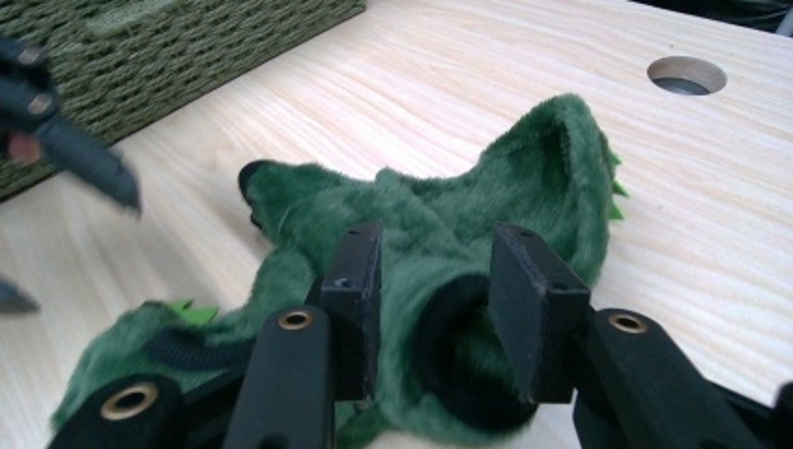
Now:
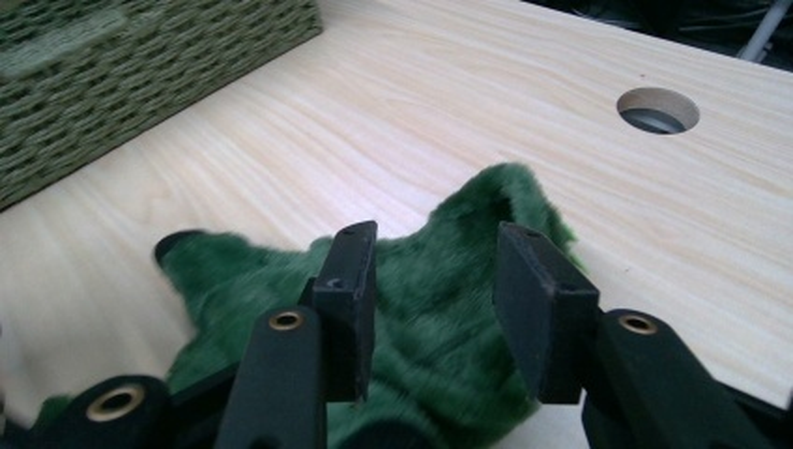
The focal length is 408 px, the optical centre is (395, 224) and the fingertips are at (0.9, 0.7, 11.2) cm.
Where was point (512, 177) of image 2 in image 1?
[565, 105]
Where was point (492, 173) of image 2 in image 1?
[545, 105]
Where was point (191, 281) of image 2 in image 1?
[274, 198]
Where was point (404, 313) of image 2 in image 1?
[460, 235]
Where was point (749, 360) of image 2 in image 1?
[773, 278]
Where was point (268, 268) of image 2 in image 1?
[343, 188]
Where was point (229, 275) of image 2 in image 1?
[310, 192]
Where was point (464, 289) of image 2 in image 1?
[513, 218]
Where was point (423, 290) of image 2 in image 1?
[477, 217]
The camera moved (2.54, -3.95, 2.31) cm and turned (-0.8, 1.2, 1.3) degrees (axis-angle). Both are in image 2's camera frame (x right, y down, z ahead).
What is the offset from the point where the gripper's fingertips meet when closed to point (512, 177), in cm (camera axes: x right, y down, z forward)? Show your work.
Match in image 1: (565, 105)
Lens distortion: small
Without the rotation = (565, 105) rotated by (0.8, -1.2, -1.3) degrees = (553, 96)
Shift in y = 96 − 177 = -81 px
Pixels from centre = 96 − 224 = -128 px
Depth = (focal length × move down − pixels from centre × move ahead) ÷ shift = (408 × (-3.95) − (-128) × 2.31) ÷ (-81) = (-1611.6 − (-295.68)) ÷ (-81) = -1315.92 ÷ (-81) = 16.2 cm
Right of the camera = (x − centre x) × depth ÷ focal length = (512 − 395) × 16.2 ÷ 408 = 4.6 cm
Down from the camera = (y − centre y) × depth ÷ focal length = (177 − 224) × 16.2 ÷ 408 = -1.9 cm
From the fingertips = (right, down, depth) − fingertips = (4.6, -1.9, 16.2) − (0.9, 0.7, 11.2) = (3.7, -2.6, 5.0) cm
Between the fingers? no
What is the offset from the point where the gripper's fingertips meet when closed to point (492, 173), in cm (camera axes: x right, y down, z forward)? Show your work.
Match in image 1: (545, 105)
Lens distortion: small
Without the rotation = (545, 105) rotated by (0.8, -1.2, -1.3) degrees = (533, 96)
Shift in y = 96 − 173 = -77 px
Pixels from centre = 96 − 224 = -128 px
Depth = (focal length × move down − pixels from centre × move ahead) ÷ shift = (408 × (-3.95) − (-128) × 2.31) ÷ (-77) = (-1611.6 − (-295.68)) ÷ (-77) = -1315.92 ÷ (-77) = 17.1 cm
Right of the camera = (x − centre x) × depth ÷ focal length = (492 − 395) × 17.1 ÷ 408 = 4.1 cm
Down from the camera = (y − centre y) × depth ÷ focal length = (173 − 224) × 17.1 ÷ 408 = -2.1 cm
From the fingertips = (right, down, depth) − fingertips = (4.1, -2.1, 17.1) − (0.9, 0.7, 11.2) = (3.2, -2.8, 5.9) cm
Between the fingers? no
